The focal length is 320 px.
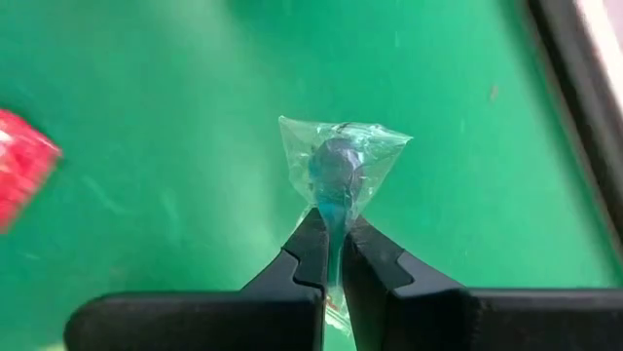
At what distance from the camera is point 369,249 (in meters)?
0.08

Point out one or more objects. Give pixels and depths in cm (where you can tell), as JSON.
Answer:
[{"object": "clear-wrapped sweet", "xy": [339, 175]}, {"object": "red packet", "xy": [20, 171], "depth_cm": 22.6}, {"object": "green bench", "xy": [175, 116], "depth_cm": 22.5}]

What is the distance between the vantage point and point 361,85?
0.705ft

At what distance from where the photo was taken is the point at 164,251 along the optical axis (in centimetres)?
22.5

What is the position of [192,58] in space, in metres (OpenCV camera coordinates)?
(-0.083, -0.081, 0.224)

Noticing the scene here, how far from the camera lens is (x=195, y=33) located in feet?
0.73

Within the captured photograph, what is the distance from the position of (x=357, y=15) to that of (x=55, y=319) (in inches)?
12.16

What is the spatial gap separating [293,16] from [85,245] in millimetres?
223

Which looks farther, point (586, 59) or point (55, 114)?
point (55, 114)

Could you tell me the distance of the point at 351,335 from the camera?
0.21 m

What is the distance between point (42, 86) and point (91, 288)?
15.3 cm

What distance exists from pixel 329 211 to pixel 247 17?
7.11 inches

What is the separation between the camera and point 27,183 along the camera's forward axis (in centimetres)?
22.8

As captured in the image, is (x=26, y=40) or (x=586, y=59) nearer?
(x=586, y=59)

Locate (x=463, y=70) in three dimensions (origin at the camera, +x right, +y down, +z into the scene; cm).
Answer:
(10.3, -6.9, 21.0)

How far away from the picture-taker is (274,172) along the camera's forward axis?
0.719 feet

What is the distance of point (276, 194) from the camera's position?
0.22 m
